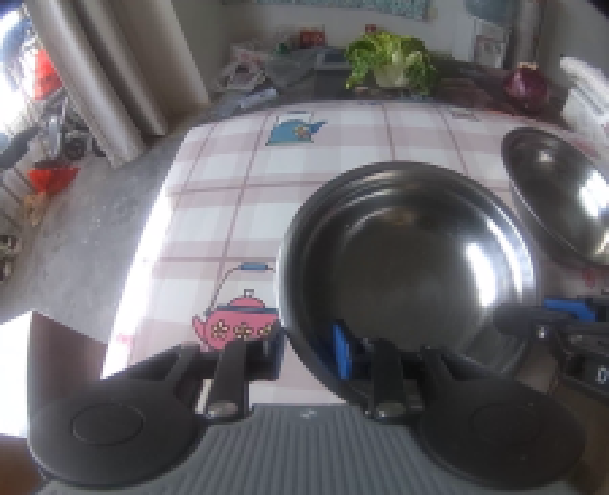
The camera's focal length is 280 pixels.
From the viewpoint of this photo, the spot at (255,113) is 343 millimeters away.
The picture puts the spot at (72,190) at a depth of 1191 millimeters.
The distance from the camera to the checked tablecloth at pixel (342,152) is 272 millimeters.
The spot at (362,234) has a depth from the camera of 184 millimeters.
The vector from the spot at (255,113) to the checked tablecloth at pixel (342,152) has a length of 154 millimeters.
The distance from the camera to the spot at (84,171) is 1255 millimeters.
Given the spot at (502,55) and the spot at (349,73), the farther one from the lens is the spot at (502,55).
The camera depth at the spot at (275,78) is 1236 millimeters.
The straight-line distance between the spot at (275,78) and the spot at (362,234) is 1404 millimeters.
